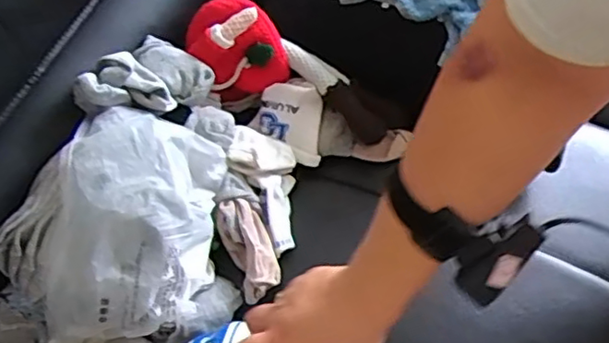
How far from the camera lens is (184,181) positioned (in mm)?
598

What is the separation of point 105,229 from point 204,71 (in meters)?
0.203

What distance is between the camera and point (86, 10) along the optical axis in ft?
2.105

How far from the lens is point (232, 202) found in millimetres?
652

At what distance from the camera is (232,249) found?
0.644 metres

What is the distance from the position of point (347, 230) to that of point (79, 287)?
0.897 feet

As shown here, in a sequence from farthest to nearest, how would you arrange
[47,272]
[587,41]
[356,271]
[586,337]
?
[586,337]
[47,272]
[356,271]
[587,41]

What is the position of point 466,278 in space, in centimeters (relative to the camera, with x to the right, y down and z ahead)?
(11.1, 7.3, 43.2)

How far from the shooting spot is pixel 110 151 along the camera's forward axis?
1.896 feet

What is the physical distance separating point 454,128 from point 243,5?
0.393 m

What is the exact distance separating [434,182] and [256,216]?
296mm

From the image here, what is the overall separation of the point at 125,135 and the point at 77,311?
163 mm

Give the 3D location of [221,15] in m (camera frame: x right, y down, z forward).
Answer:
(-0.091, -0.172, 0.698)

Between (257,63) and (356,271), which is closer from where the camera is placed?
(356,271)

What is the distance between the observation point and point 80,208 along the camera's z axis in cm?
55.5

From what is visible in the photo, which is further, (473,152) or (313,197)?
(313,197)

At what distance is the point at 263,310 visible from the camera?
50.7 centimetres

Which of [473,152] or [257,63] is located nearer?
[473,152]

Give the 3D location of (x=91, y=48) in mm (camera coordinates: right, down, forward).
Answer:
(-224, -130, 666)

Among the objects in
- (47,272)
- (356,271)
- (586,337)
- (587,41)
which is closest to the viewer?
(587,41)

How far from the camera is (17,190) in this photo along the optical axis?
61.3cm

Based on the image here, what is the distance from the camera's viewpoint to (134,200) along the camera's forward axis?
0.561m

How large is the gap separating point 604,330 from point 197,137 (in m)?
0.457
